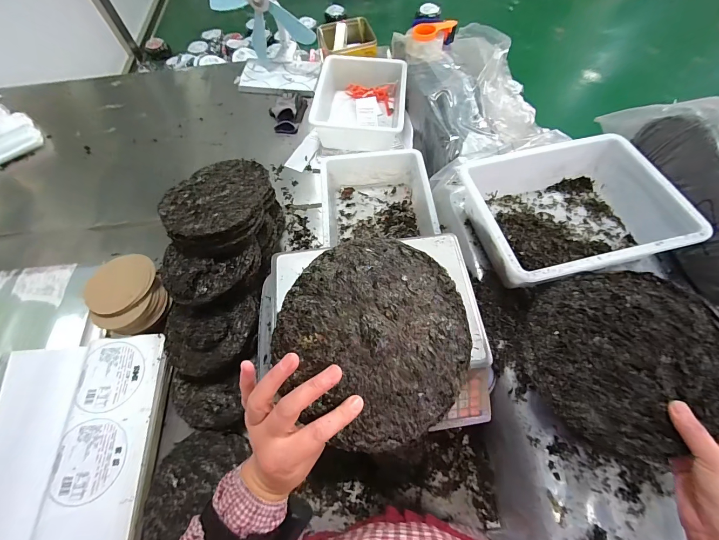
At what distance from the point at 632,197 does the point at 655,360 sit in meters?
0.44

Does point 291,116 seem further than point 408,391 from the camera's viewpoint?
Yes

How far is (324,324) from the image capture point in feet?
0.97

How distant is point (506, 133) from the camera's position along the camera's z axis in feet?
3.70

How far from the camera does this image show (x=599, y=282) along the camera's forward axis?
1.327 feet

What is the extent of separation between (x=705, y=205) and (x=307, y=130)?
101.8 cm

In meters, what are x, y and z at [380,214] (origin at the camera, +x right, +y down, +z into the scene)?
(0.058, -0.155, 0.892)

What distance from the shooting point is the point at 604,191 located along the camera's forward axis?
0.70 m

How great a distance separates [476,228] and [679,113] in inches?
17.91

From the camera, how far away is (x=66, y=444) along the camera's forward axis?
2.080 feet

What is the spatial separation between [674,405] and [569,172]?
54.5cm

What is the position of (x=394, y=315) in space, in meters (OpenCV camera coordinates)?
(0.035, 0.045, 0.318)

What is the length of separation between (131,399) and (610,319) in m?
0.86

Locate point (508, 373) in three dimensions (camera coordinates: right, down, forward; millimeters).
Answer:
(261, 181, 558)

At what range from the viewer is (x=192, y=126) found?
45.17 inches

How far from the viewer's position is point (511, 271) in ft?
1.77

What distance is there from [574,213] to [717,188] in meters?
0.22

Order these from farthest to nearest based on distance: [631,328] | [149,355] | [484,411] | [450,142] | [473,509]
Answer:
1. [450,142]
2. [149,355]
3. [473,509]
4. [484,411]
5. [631,328]

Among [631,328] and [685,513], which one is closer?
[685,513]

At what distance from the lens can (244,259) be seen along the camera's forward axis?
67.1cm

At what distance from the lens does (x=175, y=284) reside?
653 mm

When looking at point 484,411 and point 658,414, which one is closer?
point 658,414

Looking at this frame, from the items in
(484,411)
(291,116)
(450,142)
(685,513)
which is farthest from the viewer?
(291,116)
